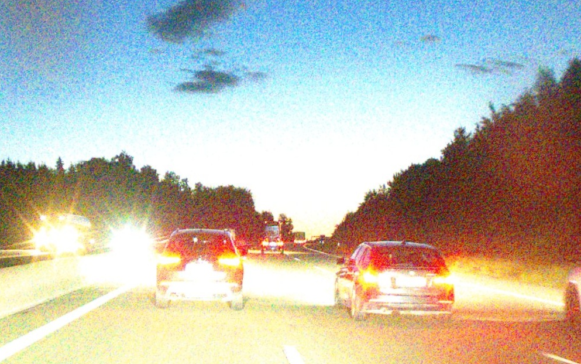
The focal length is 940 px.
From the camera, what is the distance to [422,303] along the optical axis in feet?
49.3

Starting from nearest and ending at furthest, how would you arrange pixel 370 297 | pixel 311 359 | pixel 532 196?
pixel 311 359 < pixel 370 297 < pixel 532 196

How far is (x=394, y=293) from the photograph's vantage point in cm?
1510

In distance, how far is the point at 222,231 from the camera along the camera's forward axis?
56.3 ft

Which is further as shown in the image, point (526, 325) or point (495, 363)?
point (526, 325)

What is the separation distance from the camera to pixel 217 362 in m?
11.2

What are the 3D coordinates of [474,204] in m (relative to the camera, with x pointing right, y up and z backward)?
(14.86, -1.74, -77.63)

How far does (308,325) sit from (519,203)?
1926 inches

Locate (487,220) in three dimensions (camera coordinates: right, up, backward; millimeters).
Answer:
(13236, -2477, -64631)

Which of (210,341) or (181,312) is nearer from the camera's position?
(210,341)

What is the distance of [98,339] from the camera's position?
13.5m

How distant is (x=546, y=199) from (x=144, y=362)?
49.1 m

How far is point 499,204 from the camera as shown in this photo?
6830cm

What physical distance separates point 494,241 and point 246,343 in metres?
43.2

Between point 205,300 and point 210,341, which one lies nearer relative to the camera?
point 210,341

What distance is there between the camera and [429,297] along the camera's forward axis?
15.1 metres

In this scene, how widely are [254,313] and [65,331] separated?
16.2ft

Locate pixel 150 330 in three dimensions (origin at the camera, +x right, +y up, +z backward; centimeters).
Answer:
(-220, -223, -1469)

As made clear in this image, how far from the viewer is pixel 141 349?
12.2 metres

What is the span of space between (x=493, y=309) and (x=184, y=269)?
24.3 feet

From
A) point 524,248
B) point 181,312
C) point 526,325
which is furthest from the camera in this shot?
point 524,248

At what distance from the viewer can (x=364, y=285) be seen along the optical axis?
1661 centimetres

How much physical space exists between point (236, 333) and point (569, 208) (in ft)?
127
